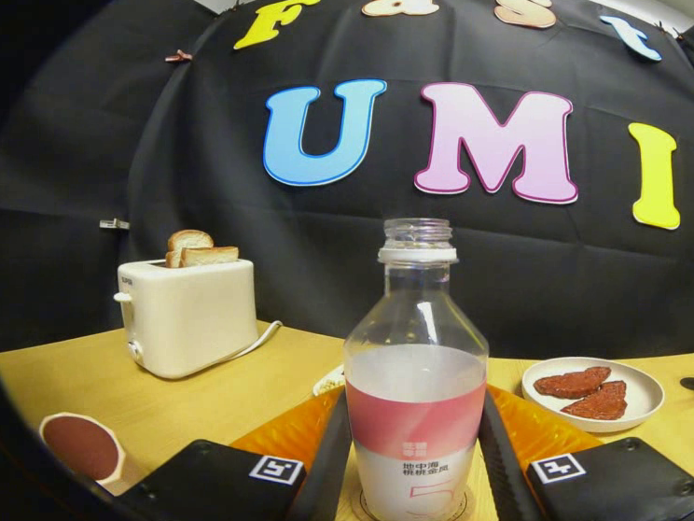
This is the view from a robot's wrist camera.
Is the distance from the camera to the spot at <266, 185> greater than the distance to the spot at <217, 338>?
Yes.
How far apart are the spot at <496, 343> and the spot at <217, 338> in real space, point to point?
52.2 cm.
Any idea how far the spot at <210, 352> is from the spot at <588, 153>?
81.6 cm.
Please give distance of the spot at <319, 156> from the spot at <266, 185>.
16.3 cm.
How far is the spot at <217, 355> from me, looking through this camera?
41.6 cm.
